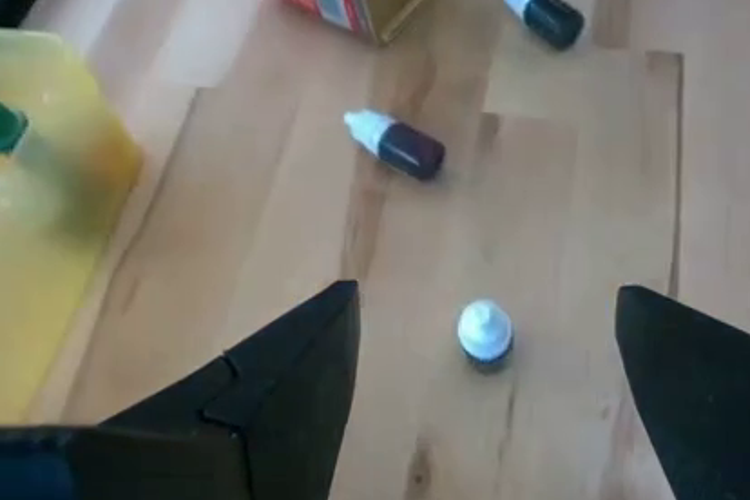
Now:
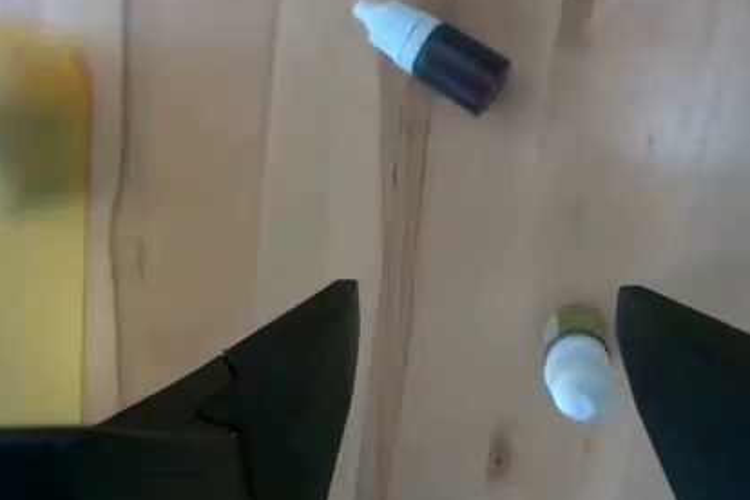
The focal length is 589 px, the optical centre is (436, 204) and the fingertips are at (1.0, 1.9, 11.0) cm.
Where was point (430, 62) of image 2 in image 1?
[390, 140]
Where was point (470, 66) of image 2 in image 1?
[417, 143]
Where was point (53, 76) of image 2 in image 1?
[121, 152]
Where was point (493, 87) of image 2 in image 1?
[433, 153]
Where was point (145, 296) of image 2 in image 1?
[121, 328]
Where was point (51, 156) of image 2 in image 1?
[94, 206]
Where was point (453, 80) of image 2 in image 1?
[406, 152]
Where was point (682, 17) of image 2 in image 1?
[553, 136]
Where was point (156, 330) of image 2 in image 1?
[122, 356]
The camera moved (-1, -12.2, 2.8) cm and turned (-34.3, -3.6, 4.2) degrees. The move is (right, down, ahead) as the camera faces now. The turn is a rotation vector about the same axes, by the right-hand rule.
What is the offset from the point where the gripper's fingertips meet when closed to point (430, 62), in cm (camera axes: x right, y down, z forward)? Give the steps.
Match in image 1: (390, 140)
Lens distortion: small
Corrected for the turn = (390, 140) rotated by (34.3, 3.6, -4.2) degrees = (398, -294)
Disparity in y = -294 − 62 = -356 px
Pixels from centre = -294 − 204 = -498 px
Depth = (focal length × move down − pixels from centre × move ahead) ÷ disparity = (589 × (-12.2) − (-498) × 2.8) ÷ (-356) = (-7185.8 − (-1394.4)) ÷ (-356) = -5791.4 ÷ (-356) = 16.3 cm
Right of the camera = (x − centre x) × depth ÷ focal length = (430 − 436) × 16.3 ÷ 589 = -0.2 cm
Down from the camera = (y − centre y) × depth ÷ focal length = (62 − 204) × 16.3 ÷ 589 = -3.9 cm
From the fingertips = (right, down, depth) − fingertips = (-0.2, -3.9, 16.3) − (1.0, 1.9, 11.0) = (-1.2, -5.8, 5.3) cm
Between the fingers? no
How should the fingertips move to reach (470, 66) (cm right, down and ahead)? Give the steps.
Match in image 1: (417, 143)
Lens distortion: small
Corrected for the turn = (417, 143) rotated by (34.3, 3.6, -4.2) degrees = (433, -293)
Disparity in y = -293 − 66 = -359 px
Pixels from centre = -293 − 204 = -497 px
Depth = (focal length × move down − pixels from centre × move ahead) ÷ disparity = (589 × (-12.2) − (-497) × 2.8) ÷ (-359) = (-7185.8 − (-1391.6)) ÷ (-359) = -5794.2 ÷ (-359) = 16.1 cm
Right of the camera = (x − centre x) × depth ÷ focal length = (470 − 436) × 16.1 ÷ 589 = 0.9 cm
Down from the camera = (y − centre y) × depth ÷ focal length = (66 − 204) × 16.1 ÷ 589 = -3.8 cm
From the fingertips = (right, down, depth) − fingertips = (0.9, -3.8, 16.1) − (1.0, 1.9, 11.0) = (-0.1, -5.7, 5.1) cm
Between the fingers? no
